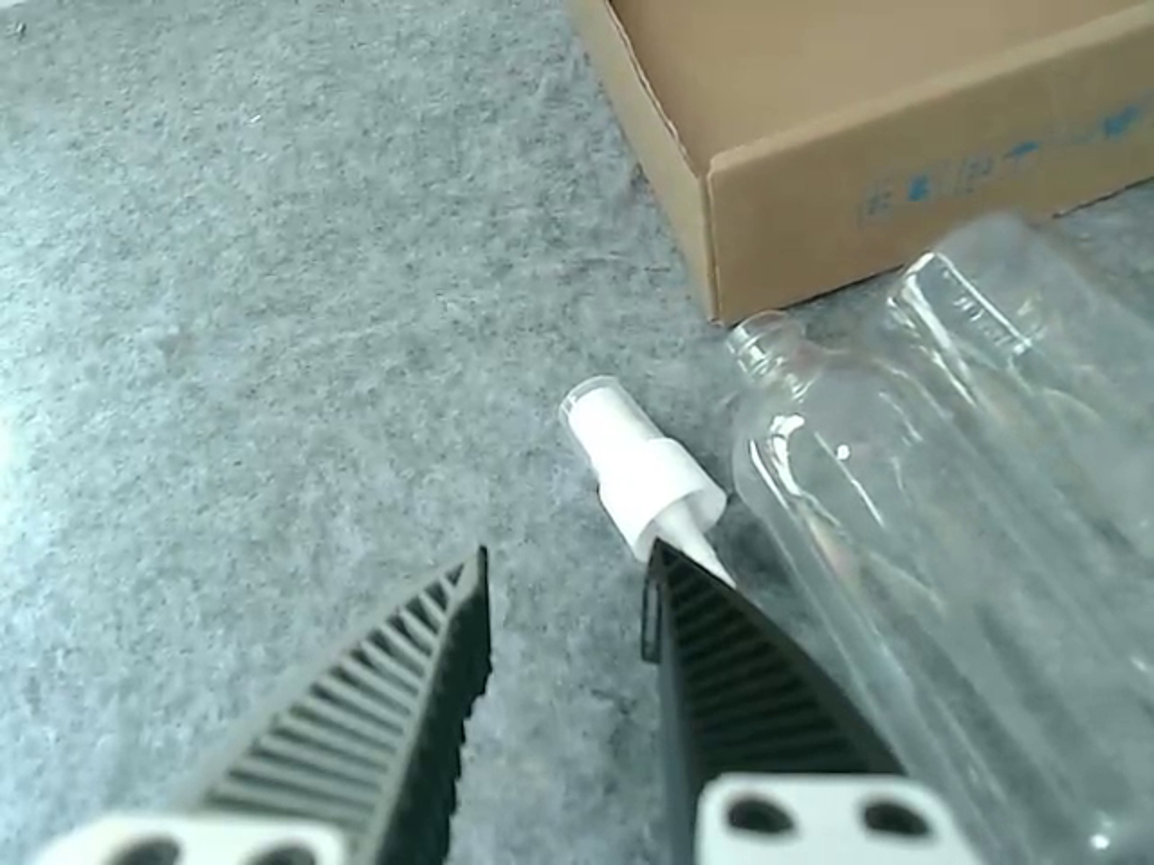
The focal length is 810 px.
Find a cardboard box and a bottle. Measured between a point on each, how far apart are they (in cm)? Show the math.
Cardboard box: at (815, 136), depth ≈ 15.4 cm
Bottle: at (992, 671), depth ≈ 14.6 cm
Gap across the image ≈ 10.3 cm
Depth gap = 15.4 - 14.6 = 0.8 cm
Straight-line distance = √(gap across the image² + depth gap²) = √(10.3² + 0.8²) = 10.3 cm
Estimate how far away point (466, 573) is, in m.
0.124
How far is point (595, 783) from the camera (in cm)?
16.8
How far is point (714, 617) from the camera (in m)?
0.112
